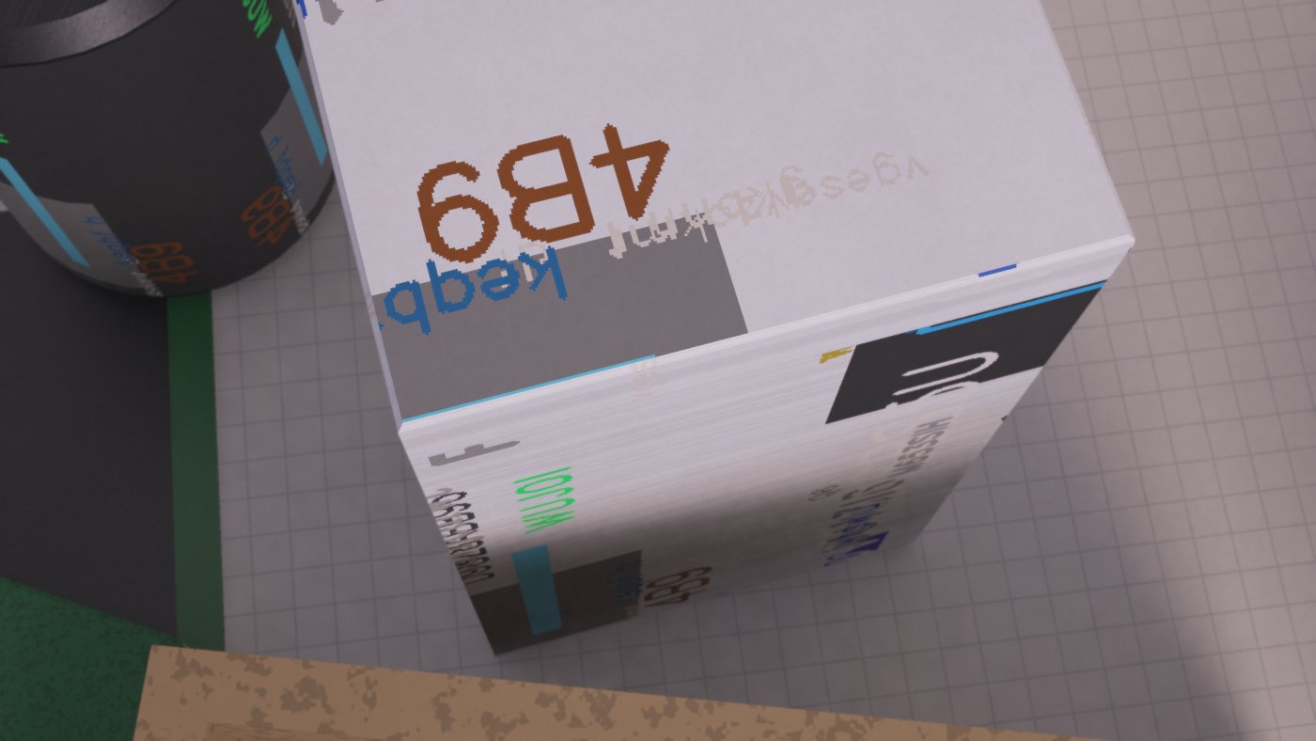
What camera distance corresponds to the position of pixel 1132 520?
1.176 ft

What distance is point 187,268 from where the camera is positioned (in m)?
0.352

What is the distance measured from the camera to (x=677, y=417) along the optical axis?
21.9cm

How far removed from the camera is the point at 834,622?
0.350 metres

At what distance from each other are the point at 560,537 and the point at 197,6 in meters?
0.106

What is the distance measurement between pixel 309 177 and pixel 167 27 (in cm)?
8.2

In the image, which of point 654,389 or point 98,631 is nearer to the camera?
point 654,389

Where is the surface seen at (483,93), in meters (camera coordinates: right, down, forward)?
(-0.021, -0.034, 0.206)

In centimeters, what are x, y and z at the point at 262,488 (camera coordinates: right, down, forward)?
(-8.3, 2.5, 35.7)

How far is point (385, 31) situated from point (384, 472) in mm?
164

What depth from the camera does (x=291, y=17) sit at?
31.9 cm

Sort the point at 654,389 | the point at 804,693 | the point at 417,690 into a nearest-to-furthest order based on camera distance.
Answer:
1. the point at 654,389
2. the point at 417,690
3. the point at 804,693

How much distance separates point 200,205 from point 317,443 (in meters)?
0.059

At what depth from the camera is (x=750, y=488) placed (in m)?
0.268

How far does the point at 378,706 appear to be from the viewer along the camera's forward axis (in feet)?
0.736

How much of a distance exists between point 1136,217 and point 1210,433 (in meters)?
0.051

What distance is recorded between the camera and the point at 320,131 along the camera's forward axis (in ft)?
1.159

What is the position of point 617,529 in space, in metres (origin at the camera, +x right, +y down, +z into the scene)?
(-0.006, 0.025, 0.269)

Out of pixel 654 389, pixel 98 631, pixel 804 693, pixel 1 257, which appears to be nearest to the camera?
pixel 654 389

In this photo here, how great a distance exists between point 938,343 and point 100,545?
204 mm

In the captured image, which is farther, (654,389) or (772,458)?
(772,458)

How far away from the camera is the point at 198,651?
0.226 meters
